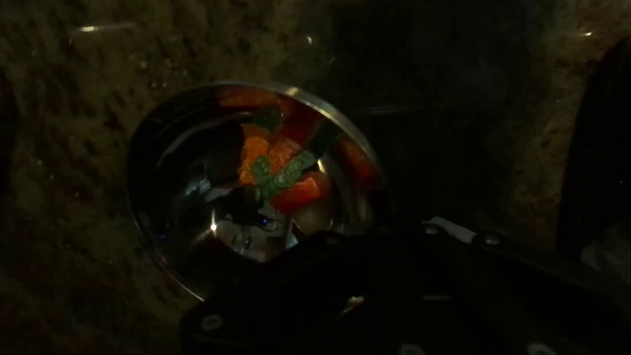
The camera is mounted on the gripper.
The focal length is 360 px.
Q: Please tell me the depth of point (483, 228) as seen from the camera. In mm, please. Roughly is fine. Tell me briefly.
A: About 367 millimeters.
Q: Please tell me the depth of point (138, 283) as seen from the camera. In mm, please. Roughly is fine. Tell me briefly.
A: About 400 millimeters.
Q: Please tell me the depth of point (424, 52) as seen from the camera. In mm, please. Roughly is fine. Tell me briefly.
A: About 301 millimeters.
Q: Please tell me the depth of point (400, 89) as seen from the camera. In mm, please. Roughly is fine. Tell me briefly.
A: About 313 millimeters.
